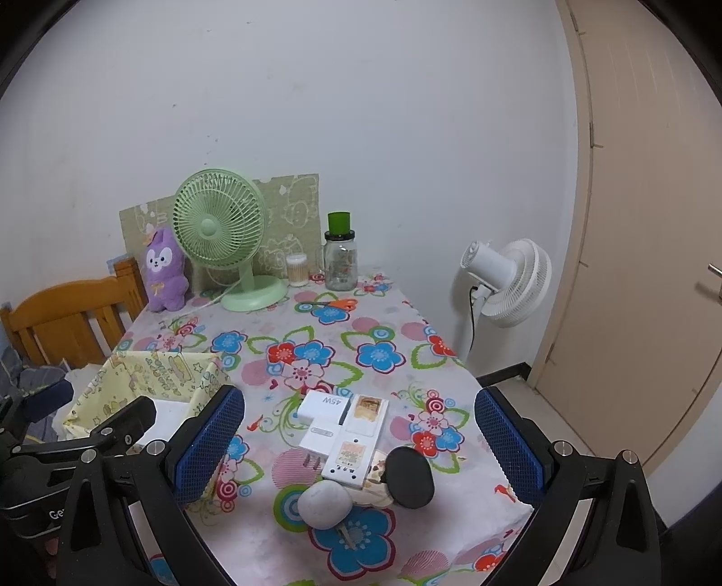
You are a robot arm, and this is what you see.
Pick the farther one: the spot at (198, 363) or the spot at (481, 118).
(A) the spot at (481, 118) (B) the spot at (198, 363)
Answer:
(A) the spot at (481, 118)
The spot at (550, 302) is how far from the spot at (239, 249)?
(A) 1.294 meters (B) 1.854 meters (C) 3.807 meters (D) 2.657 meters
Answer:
(A) 1.294 meters
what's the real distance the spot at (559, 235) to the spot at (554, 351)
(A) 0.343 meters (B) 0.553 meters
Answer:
(B) 0.553 meters
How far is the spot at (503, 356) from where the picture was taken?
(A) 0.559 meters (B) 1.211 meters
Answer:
(B) 1.211 meters
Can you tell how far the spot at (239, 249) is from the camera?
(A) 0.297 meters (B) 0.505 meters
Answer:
(B) 0.505 meters
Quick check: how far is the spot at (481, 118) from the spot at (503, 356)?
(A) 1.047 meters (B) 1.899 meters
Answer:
(A) 1.047 meters
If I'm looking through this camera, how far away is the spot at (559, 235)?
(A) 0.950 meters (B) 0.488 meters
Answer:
(A) 0.950 meters
